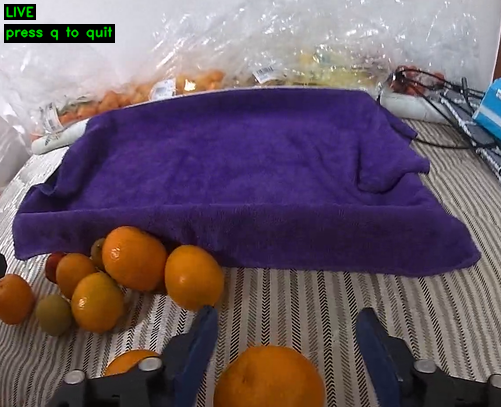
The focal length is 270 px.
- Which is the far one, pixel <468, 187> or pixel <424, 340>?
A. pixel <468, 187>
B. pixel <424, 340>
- A
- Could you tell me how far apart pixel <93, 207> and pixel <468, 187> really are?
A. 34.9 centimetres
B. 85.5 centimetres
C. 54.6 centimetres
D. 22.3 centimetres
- A
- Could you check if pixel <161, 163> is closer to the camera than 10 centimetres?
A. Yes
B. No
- B
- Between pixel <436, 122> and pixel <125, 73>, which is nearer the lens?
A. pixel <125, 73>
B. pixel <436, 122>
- B
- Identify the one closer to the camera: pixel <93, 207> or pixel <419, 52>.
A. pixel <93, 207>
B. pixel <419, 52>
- A
